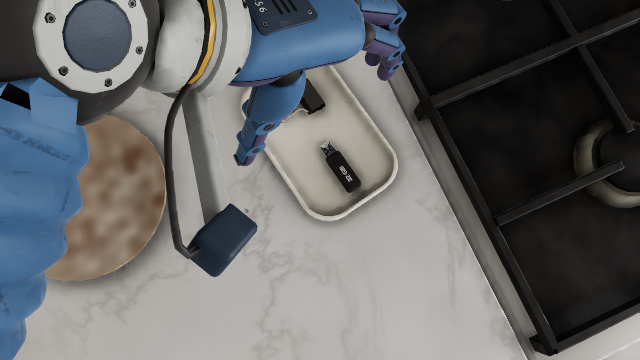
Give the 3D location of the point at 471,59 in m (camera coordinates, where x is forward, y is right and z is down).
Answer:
(0.500, 0.171, -0.136)

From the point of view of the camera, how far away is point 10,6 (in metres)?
0.116

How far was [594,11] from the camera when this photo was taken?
51.3 cm

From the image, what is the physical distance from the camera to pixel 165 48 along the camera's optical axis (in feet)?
0.526

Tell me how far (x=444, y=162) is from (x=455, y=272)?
11.6 centimetres

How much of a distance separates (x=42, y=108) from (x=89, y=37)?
0.025 meters

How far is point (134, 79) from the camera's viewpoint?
6.15 inches

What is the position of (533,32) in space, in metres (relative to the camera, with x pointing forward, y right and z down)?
(0.507, 0.244, -0.169)

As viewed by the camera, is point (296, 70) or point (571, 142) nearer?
point (296, 70)

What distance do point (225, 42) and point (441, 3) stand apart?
39.5 cm

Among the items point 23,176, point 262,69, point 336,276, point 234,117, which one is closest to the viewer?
point 23,176

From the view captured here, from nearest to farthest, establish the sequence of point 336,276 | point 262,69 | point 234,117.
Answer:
1. point 262,69
2. point 336,276
3. point 234,117

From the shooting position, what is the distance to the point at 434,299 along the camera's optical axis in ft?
1.454

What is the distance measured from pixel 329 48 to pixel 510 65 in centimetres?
28.7

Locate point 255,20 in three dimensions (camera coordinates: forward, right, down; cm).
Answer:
(22.2, -3.2, -8.0)

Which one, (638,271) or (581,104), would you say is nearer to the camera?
(638,271)

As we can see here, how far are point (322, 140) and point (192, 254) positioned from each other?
310 mm

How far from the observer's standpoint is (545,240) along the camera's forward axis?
1.516 feet

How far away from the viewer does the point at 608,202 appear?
46.7cm

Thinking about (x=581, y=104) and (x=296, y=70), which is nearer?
(x=296, y=70)

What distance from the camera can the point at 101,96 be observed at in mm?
146

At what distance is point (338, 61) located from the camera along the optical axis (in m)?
0.263

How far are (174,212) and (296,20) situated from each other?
0.123 m
